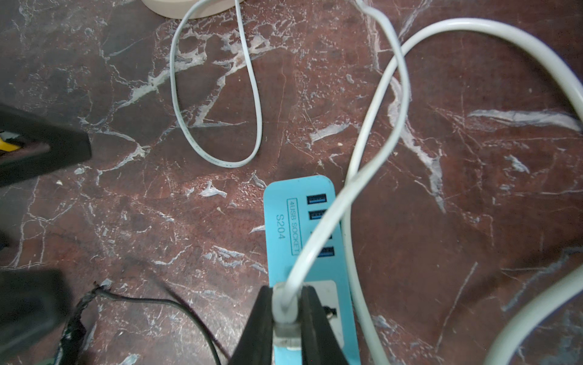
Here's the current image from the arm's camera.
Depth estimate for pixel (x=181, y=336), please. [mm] 163
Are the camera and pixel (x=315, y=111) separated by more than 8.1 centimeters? yes
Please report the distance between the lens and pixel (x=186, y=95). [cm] 21.1
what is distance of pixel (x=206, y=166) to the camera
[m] 0.190
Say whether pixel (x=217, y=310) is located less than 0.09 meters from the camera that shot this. no
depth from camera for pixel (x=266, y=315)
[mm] 73
